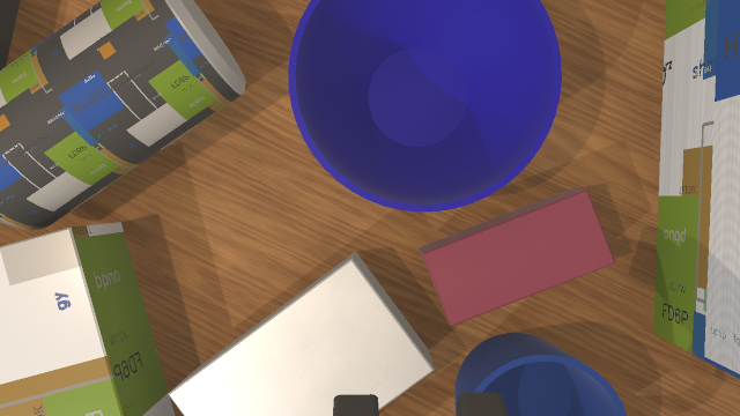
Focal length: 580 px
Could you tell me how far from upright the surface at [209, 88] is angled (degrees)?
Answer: 29°.
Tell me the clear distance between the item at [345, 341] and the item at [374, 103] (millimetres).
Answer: 34 mm.
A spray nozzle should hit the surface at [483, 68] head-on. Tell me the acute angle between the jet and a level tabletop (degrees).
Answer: 36°.
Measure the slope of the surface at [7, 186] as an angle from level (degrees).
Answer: 35°.
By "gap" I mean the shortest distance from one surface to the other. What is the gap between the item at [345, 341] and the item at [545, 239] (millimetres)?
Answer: 18 mm.
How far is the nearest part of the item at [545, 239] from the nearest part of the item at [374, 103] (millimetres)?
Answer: 24 mm.
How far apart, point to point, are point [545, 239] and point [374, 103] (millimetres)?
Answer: 105 mm.
